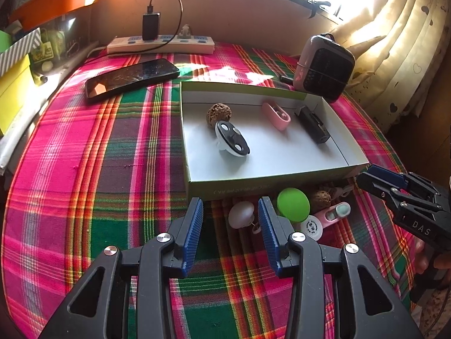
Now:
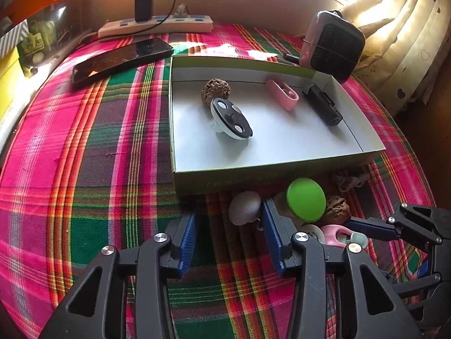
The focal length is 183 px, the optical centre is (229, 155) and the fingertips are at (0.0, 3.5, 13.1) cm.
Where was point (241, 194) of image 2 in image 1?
[238, 204]
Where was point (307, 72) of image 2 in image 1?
[299, 95]
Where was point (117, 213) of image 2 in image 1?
[136, 215]
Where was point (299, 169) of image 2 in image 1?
[289, 181]
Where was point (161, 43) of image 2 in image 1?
[168, 65]
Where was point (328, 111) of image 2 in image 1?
[317, 130]
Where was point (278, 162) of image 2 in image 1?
[272, 175]
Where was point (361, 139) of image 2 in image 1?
[347, 154]
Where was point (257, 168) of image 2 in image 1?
[254, 179]
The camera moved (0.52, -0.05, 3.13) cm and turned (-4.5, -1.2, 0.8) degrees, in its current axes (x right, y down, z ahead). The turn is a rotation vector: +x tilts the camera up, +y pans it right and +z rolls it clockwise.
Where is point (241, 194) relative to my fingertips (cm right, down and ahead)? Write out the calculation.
Same point in image 1: (238, 204)
Lens distortion: small
Without the rotation = (238, 204) rotated by (4.5, 1.2, -0.8) degrees = (242, 189)
Disparity in y = 189 - 194 = -5 px, too small to triangulate
Depth ≈ 11.9 cm
Right of the camera = (x - centre x) · depth / focal length = (241 - 229) · 11.9 / 183 = 0.8 cm
Down from the camera = (y - centre y) · depth / focal length = (194 - 155) · 11.9 / 183 = 2.5 cm
From the fingertips = (right, down, depth) - fingertips = (0.8, 2.5, 11.9) - (0.0, 3.5, 13.1) = (0.8, -1.0, -1.2) cm
Between the fingers? maybe
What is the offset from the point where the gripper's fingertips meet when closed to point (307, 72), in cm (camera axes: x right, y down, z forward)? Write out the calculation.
Same point in image 1: (299, 95)
Lens distortion: too large to triangulate
Depth ≈ 22.8 cm
Right of the camera ≈ 11.3 cm
Down from the camera ≈ -11.9 cm
From the fingertips = (right, down, depth) - fingertips = (11.3, -11.9, 22.8) - (0.0, 3.5, 13.1) = (11.3, -15.4, 9.7) cm
Between the fingers? no
